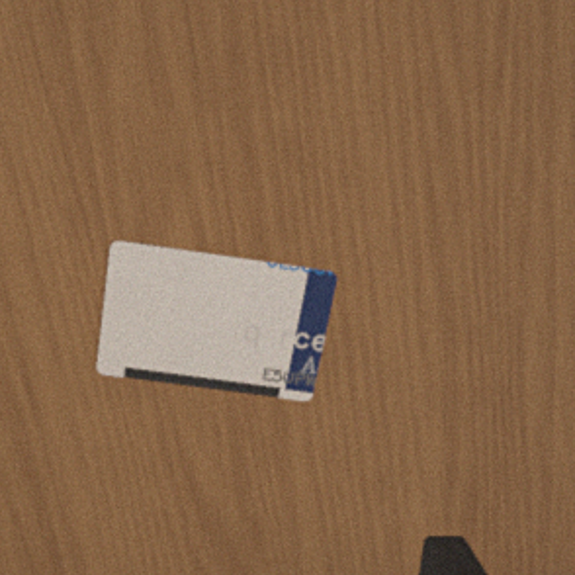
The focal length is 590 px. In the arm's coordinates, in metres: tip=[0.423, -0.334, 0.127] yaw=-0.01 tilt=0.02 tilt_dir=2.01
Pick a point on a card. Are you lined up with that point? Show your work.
Card: pixel (214, 321)
Spot straight below the gripper: (193, 339)
Error right in the image ≈ 0.008 m
Error up in the image ≈ 0.007 m
Image right, in the arm's axes = (cos(yaw), sin(yaw)) = (cos(-0.01), sin(-0.01)) = (1.000, -0.010)
Image up, in the arm's axes = (-sin(yaw), cos(yaw)) = (0.010, 1.000)
Move = error right × image right + error up × image up = 0.008 × (1.000, -0.010) + 0.007 × (0.010, 1.000) = (0.008, 0.007) m
Target = tip + move = (0.423, -0.334) + (0.008, 0.007) = (0.431, -0.327) m
Distance to move = √(0.008² + 0.007²) = 0.011 m
Lined up (within 0.02 m)? 0.011 < 0.02, so yes
